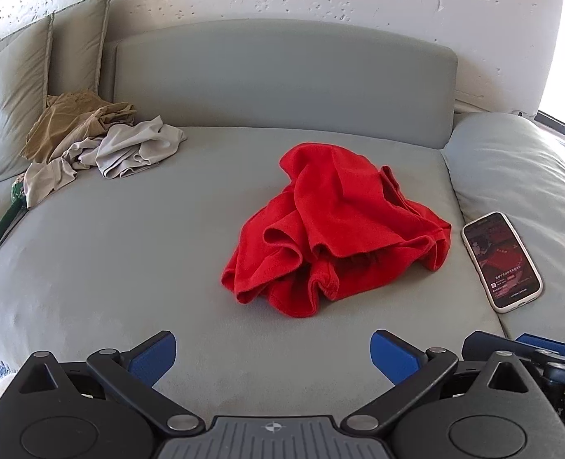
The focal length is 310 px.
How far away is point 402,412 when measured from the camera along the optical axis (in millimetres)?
60

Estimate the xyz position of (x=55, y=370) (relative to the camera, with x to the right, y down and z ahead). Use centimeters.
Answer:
(-7.0, 4.1, 6.7)

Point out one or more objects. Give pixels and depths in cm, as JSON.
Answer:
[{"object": "grey sofa seat", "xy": [126, 258], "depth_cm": 35.1}, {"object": "crumpled red garment", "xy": [333, 230], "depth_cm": 33.0}, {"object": "phone", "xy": [502, 263], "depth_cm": 35.1}]

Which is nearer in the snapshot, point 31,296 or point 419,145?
point 31,296

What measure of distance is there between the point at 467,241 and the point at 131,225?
19.89 inches

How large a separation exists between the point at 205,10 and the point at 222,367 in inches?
33.84

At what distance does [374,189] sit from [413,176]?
0.216 meters

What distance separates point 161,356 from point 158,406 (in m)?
0.059

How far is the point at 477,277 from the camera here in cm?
36.2

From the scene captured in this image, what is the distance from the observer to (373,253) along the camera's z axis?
13.47 inches

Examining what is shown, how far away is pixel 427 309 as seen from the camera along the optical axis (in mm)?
311

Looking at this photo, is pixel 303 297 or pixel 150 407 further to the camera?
pixel 303 297

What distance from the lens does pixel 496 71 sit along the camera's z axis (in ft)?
2.020

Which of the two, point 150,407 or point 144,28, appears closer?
point 150,407

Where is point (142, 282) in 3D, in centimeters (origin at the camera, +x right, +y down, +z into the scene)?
(-16.1, 5.8, 32.2)

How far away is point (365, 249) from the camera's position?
1.057 ft

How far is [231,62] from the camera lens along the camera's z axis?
2.107 ft

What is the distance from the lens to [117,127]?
57.6 centimetres
